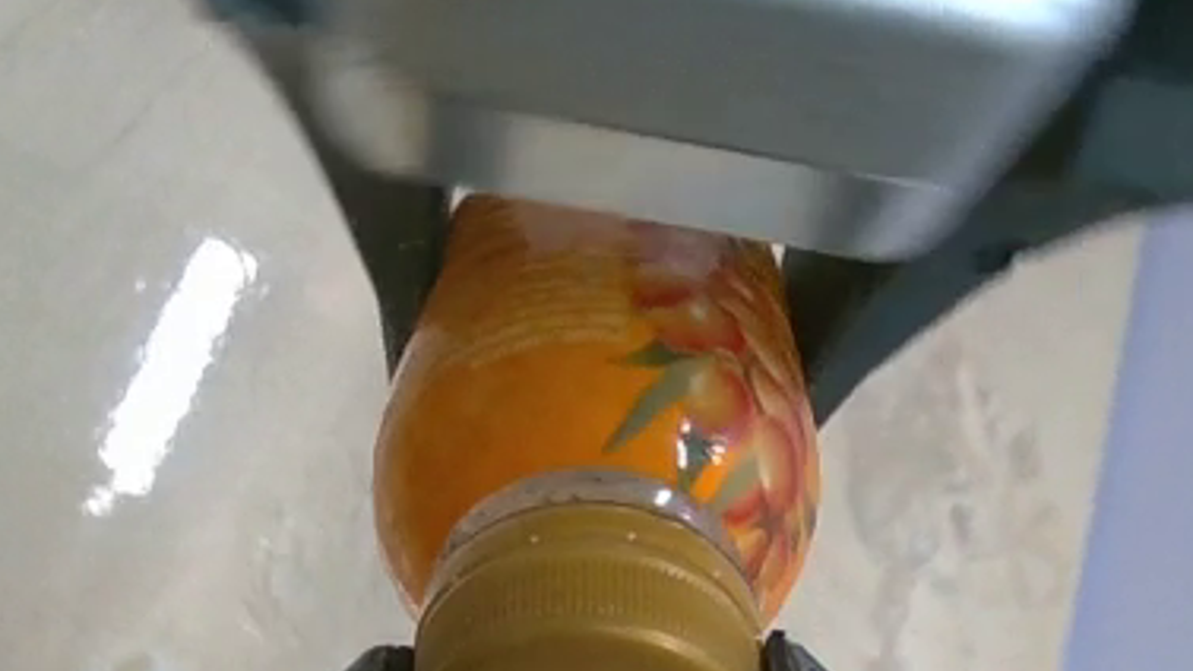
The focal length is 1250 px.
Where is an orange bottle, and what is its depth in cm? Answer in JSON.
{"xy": [593, 470], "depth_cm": 14.7}
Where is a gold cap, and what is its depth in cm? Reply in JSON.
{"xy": [587, 644], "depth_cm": 12.4}
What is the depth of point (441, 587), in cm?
13.7
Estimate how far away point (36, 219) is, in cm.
40.4
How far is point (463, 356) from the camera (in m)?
0.162
